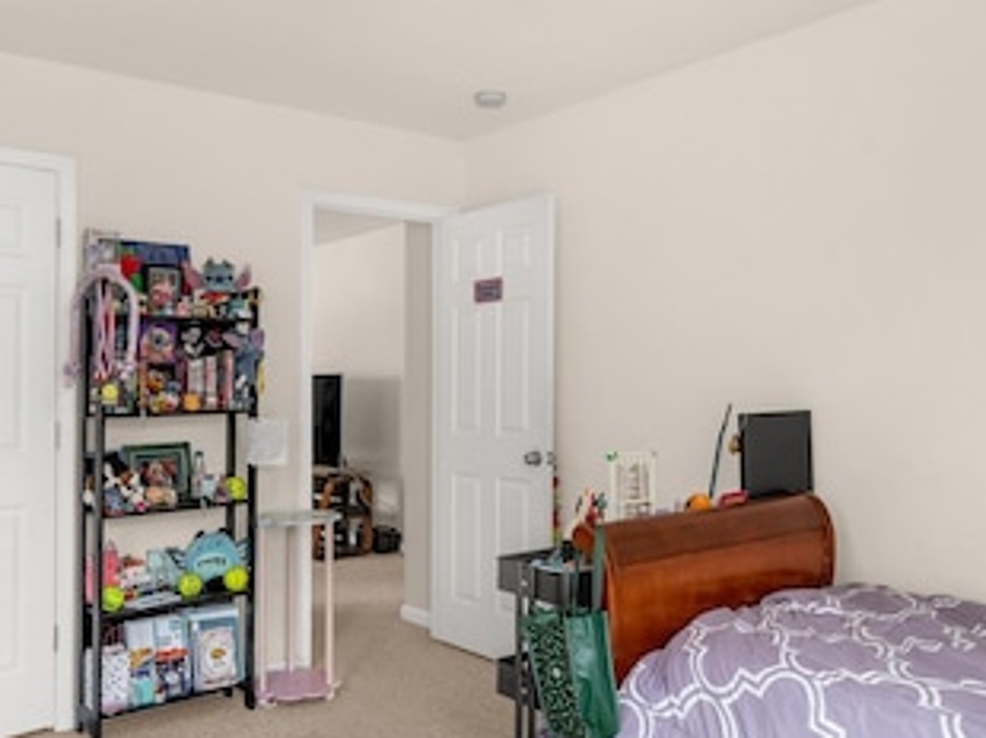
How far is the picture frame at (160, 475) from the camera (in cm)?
350.8
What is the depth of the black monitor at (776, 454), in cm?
307.8
